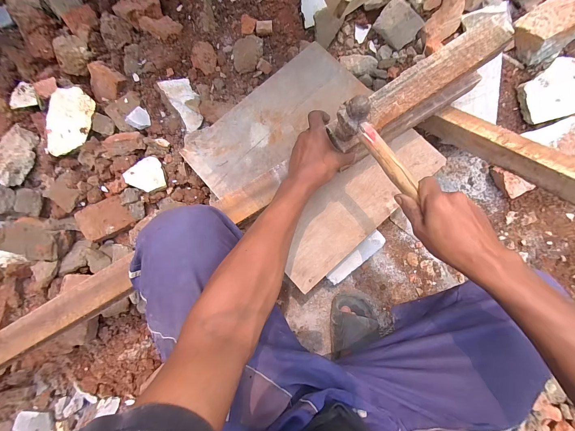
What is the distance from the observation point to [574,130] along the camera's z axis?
1.818 ft

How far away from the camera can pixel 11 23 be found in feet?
2.074

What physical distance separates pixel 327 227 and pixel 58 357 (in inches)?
31.47

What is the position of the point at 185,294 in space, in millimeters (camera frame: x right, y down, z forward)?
(-122, 94, 301)

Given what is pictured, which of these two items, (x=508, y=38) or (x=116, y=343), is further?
(x=116, y=343)

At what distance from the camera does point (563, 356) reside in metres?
0.241

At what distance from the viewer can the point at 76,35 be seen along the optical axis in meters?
0.615

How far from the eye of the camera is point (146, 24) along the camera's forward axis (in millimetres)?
622

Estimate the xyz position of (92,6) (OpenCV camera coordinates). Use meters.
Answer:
(-0.481, -0.516, 0.626)

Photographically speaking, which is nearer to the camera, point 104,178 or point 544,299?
point 544,299

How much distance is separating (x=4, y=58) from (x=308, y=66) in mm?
757

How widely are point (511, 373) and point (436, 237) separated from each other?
0.228 meters

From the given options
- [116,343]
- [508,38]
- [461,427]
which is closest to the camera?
[461,427]

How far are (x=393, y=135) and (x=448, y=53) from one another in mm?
151

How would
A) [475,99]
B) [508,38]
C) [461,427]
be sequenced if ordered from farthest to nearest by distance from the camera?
[475,99]
[508,38]
[461,427]

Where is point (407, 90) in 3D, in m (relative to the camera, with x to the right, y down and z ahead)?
(0.200, -0.209, 0.424)

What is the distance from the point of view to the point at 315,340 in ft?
2.199

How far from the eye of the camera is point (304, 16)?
0.633m

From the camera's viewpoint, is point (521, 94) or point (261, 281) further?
point (521, 94)

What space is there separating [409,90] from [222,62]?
18.72 inches

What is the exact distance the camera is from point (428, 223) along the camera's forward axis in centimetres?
31.8

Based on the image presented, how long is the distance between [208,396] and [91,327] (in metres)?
0.624

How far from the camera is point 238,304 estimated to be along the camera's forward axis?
26.4cm
